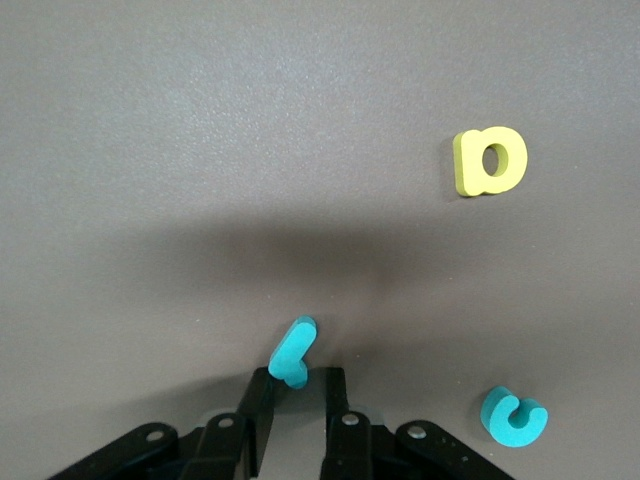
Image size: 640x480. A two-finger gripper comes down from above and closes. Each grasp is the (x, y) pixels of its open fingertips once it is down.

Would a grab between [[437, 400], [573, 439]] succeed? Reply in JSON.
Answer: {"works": true}

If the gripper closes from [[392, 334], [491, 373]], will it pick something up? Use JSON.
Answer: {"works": false, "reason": "misses"}

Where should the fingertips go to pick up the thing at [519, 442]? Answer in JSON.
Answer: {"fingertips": [[461, 397], [553, 434]]}

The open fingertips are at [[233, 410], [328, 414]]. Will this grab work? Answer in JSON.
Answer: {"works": false, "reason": "misses"}

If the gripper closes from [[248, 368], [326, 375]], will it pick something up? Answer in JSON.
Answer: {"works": true}

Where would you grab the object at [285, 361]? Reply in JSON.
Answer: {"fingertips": [[242, 344], [338, 356]]}

